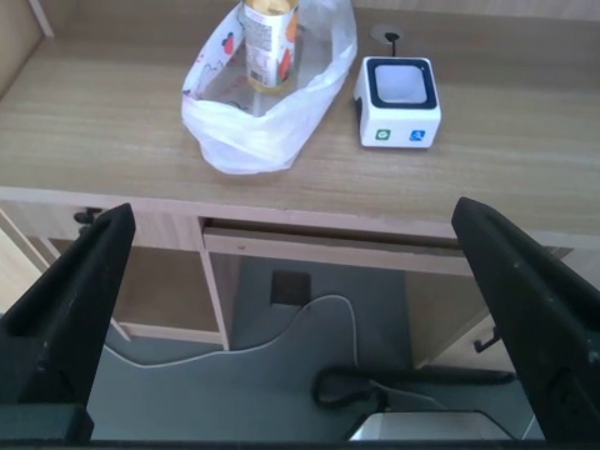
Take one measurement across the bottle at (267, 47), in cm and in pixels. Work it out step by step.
Actual size ≈ 6.9 cm
Opposite edges: (246, 47), (295, 47)
Size in the image = 295 - 246 = 49 px
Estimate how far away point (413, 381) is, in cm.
109.3
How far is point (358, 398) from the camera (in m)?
1.068
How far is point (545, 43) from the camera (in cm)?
70.7
